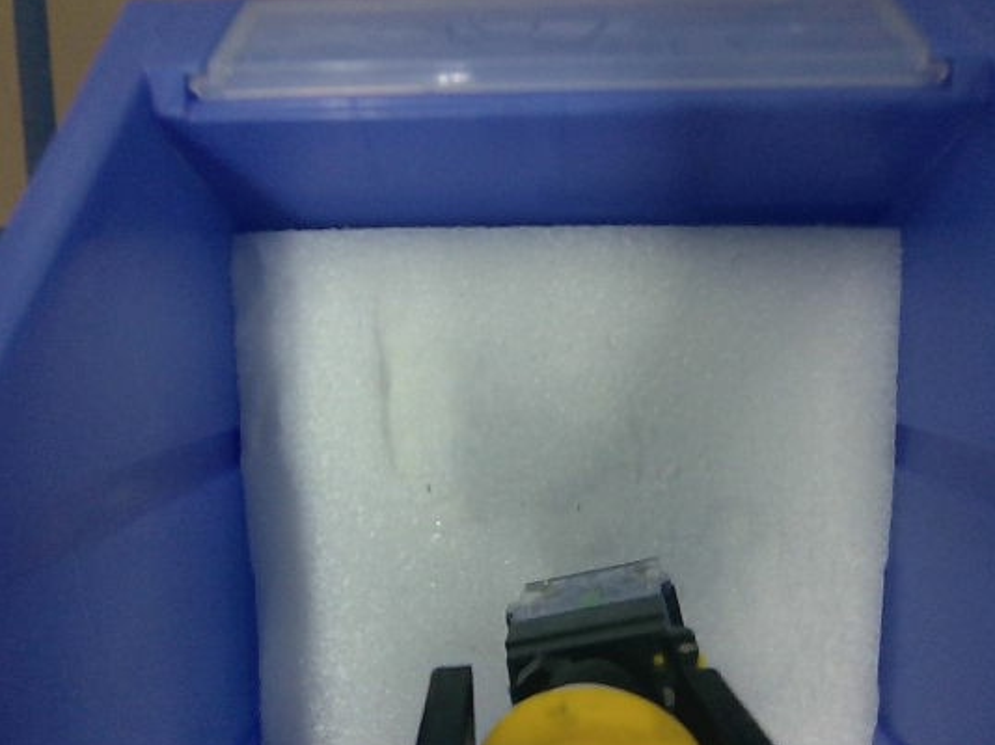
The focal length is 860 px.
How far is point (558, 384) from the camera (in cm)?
22.4
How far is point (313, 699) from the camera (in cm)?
23.4
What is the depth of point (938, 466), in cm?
20.2
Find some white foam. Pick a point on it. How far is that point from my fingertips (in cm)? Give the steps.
Where the fingertips would meet: pixel (577, 722), depth ≈ 16.0 cm
White foam: pixel (487, 410), depth ≈ 22.5 cm
Ahead = object depth − fingertip depth = 22.5 − 16.0 = 6.5 cm
Right of the fingertips ≈ -1.8 cm
Down from the fingertips ≈ -5.8 cm
Straight-line distance = √(ahead² + right² + down²) = √(6.5² + (-1.8)² + (-5.8)²) = 8.9 cm
